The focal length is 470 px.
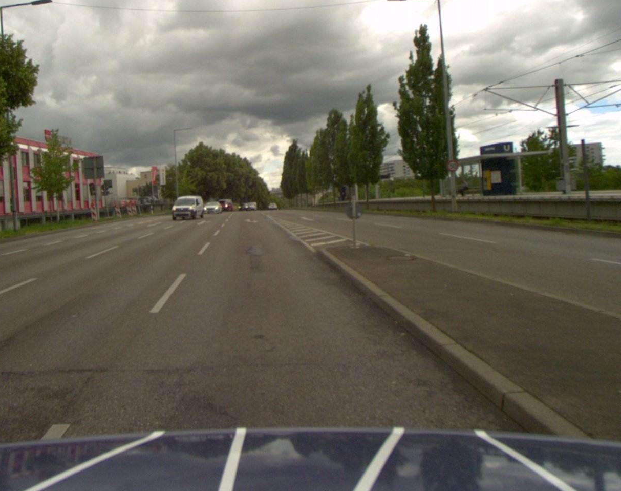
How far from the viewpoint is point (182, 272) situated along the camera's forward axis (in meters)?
9.98

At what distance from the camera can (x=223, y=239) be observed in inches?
673

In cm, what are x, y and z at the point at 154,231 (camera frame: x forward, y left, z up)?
(2225, 781, 68)

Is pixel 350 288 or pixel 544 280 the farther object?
pixel 544 280

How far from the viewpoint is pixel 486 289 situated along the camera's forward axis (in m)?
7.53

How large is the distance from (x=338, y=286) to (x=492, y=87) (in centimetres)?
2234

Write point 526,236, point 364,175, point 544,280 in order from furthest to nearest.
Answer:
point 364,175
point 526,236
point 544,280

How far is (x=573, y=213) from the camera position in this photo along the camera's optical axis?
82.7ft

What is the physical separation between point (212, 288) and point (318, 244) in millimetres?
6837

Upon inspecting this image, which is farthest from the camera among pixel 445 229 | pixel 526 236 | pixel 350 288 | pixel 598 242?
pixel 445 229

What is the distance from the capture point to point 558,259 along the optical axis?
36.9 ft

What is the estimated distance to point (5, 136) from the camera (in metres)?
17.5

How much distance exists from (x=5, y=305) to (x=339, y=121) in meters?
43.2

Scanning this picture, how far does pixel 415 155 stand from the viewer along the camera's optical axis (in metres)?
26.7

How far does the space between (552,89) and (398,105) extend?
8106 mm

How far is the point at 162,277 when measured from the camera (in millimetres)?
9382

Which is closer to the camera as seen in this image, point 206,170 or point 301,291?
point 301,291

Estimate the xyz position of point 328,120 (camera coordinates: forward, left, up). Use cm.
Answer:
(4794, -159, 1302)

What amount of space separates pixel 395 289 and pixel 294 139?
6997cm

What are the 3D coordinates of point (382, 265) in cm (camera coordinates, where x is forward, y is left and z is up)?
(971, -135, -37)

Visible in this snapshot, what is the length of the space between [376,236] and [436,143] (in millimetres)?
11559

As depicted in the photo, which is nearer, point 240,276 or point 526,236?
point 240,276

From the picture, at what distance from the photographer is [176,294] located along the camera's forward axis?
7.74 m
